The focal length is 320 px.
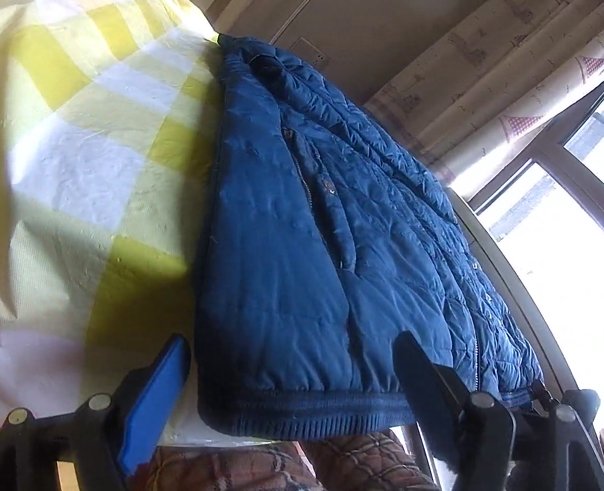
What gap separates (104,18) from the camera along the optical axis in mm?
182

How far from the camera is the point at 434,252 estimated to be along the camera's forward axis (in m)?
0.302

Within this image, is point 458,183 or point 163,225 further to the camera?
point 458,183

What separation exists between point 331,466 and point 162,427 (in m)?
0.410

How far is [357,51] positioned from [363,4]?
235 mm

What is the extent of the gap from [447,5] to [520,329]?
1.407 metres

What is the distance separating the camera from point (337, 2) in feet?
3.422

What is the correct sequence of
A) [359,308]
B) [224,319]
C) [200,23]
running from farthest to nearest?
[200,23]
[359,308]
[224,319]

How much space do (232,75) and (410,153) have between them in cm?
88.2

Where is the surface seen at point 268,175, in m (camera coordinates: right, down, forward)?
(-0.019, -0.041, 0.181)

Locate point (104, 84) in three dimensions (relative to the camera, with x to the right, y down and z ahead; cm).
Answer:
(-12.7, -10.6, 15.7)

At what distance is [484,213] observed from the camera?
122.2cm

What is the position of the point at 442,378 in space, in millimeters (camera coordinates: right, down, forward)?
(42, 39, 81)

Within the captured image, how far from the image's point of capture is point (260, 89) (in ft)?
0.972

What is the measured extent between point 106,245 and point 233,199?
6.1cm

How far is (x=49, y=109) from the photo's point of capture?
0.109 m

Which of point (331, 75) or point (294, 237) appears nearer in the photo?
point (294, 237)

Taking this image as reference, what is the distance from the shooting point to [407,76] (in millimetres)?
1086

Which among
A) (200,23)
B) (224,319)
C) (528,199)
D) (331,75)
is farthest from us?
(331,75)

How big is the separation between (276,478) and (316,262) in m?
0.201

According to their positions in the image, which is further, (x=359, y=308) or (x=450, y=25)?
(x=450, y=25)

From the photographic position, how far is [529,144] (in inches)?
42.43

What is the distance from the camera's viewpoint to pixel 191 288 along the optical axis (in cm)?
12.1
